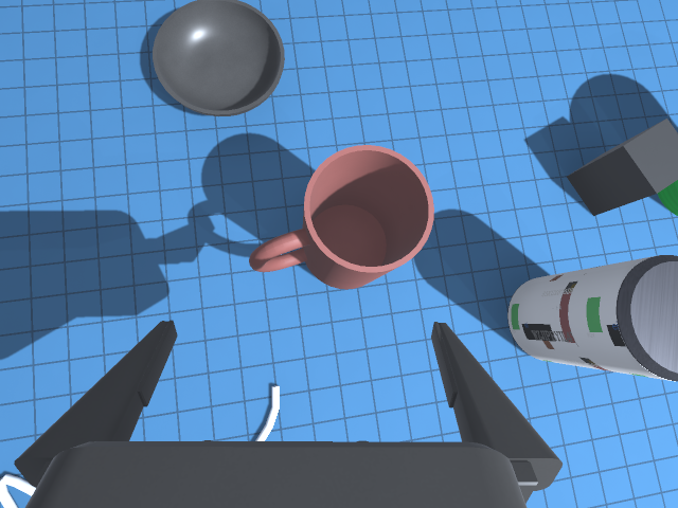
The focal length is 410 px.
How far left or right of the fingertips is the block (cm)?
22.3 right
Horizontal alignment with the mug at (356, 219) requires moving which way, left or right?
right
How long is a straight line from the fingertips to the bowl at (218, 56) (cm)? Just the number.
27.7
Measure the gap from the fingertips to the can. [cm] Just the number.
17.1
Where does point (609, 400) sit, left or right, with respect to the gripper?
right
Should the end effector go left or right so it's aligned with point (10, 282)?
left
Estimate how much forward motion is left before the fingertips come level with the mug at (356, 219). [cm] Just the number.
17.4
